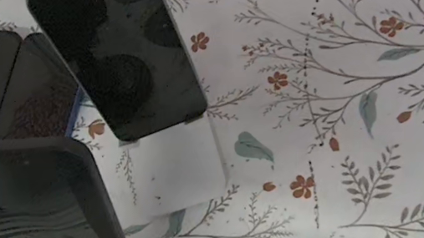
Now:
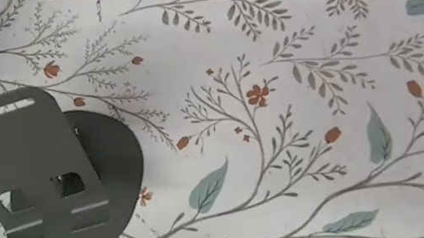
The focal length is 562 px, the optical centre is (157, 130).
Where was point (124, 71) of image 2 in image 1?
out of view
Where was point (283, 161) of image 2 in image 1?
out of view
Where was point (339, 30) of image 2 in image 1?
out of view
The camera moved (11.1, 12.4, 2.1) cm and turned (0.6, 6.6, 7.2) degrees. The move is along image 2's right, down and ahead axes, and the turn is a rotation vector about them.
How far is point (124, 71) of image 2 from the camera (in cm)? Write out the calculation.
Match in image 1: out of view, so can't triangulate
Depth by eye ≈ 35.7 cm
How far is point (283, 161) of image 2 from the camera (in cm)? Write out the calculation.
Match in image 1: out of view, so can't triangulate
Depth by eye ≈ 31.4 cm
